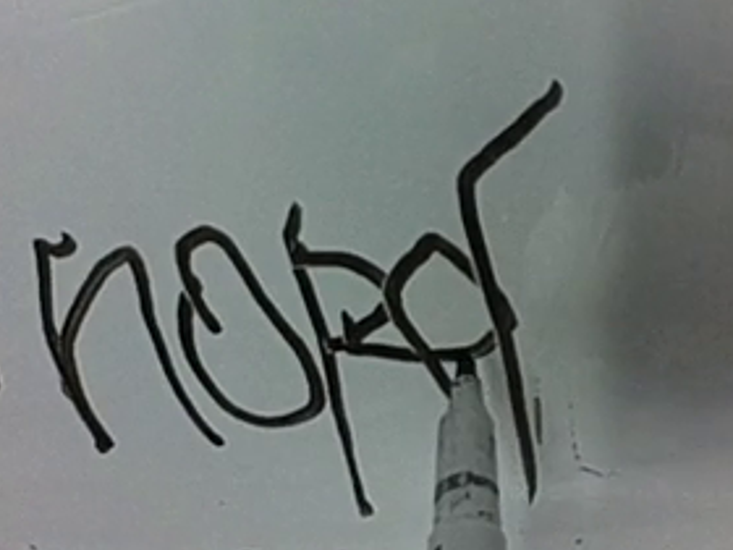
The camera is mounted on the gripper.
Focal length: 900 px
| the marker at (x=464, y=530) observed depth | 10.6 centimetres. |
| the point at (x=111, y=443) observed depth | 18.7 centimetres. |
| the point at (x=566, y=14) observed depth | 11.8 centimetres. |
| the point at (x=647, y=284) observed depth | 13.8 centimetres. |
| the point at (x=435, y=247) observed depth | 14.3 centimetres. |
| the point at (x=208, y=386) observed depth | 17.1 centimetres. |
